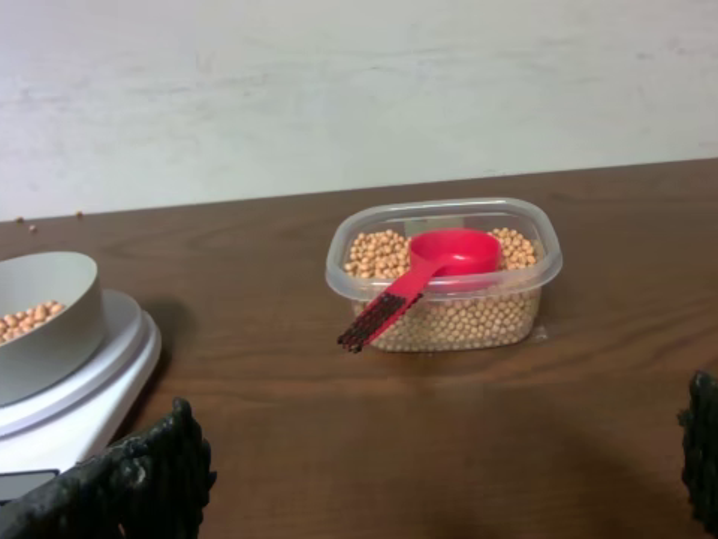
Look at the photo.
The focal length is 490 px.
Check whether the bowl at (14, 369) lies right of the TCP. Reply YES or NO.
NO.
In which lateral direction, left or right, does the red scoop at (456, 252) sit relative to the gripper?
Right.
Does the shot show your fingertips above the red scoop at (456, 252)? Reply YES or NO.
NO.
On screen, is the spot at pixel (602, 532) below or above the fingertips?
Below.
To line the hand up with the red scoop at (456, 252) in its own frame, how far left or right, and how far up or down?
Right: 1.7 cm and down: 6.3 cm.
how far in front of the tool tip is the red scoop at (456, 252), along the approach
24.7 cm.
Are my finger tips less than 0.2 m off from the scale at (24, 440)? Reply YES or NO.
NO.
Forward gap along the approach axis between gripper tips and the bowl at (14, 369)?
15.0 cm.
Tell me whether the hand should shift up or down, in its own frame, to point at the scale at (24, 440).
Down.
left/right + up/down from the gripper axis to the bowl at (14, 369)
Left: 23.7 cm and down: 9.4 cm.
